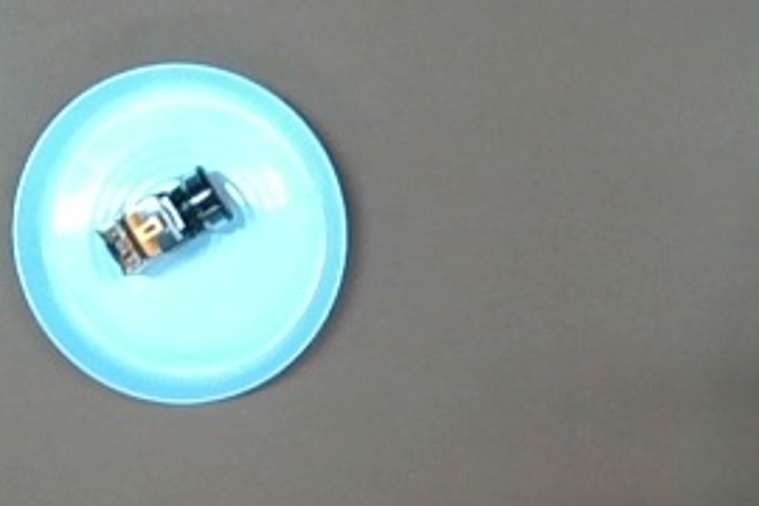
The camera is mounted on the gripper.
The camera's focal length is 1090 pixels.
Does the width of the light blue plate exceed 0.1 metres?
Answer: Yes
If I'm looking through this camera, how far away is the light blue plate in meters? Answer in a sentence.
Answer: The depth is 0.62 metres.
